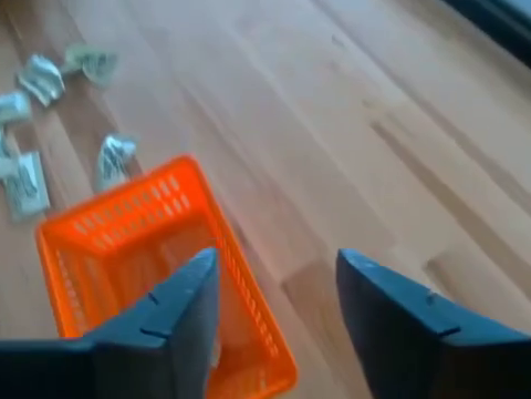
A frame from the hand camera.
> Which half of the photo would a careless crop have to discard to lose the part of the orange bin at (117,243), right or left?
left
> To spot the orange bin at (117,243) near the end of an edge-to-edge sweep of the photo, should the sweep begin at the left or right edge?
right
